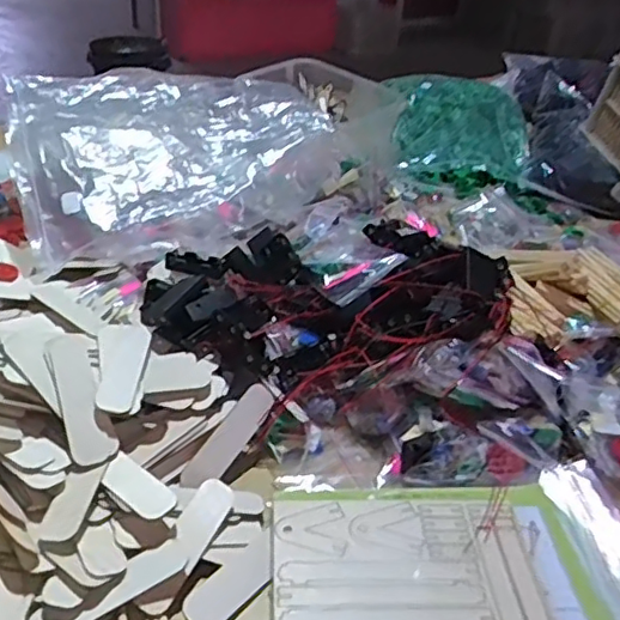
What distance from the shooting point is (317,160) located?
948 mm

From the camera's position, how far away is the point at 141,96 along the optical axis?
87.7 cm

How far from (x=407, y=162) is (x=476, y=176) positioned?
0.349ft

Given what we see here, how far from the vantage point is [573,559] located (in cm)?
50.5

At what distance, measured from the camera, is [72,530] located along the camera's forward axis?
477mm

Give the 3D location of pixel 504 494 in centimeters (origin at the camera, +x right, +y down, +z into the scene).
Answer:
(14.8, 14.1, 54.8)

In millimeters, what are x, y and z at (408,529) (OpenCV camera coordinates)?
(71, 158, 517)

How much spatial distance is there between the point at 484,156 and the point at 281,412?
65.3 centimetres

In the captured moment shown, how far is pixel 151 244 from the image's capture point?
0.83 metres

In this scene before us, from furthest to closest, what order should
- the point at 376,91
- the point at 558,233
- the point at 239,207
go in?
1. the point at 376,91
2. the point at 558,233
3. the point at 239,207

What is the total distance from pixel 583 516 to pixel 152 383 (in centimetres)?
34.3

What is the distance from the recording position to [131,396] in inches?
21.43

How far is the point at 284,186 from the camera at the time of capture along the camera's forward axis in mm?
963

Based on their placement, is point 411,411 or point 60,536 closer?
point 60,536

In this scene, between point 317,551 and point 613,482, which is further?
point 613,482

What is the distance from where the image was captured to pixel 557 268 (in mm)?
713

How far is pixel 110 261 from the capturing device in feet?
2.75

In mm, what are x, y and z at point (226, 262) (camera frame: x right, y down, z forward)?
(-83, -47, 711)

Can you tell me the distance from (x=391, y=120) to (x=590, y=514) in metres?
0.73

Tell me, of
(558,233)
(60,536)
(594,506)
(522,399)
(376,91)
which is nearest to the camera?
(60,536)

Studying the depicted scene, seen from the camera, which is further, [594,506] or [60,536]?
[594,506]

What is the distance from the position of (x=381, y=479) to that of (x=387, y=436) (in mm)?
44

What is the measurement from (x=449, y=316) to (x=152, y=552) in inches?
12.64
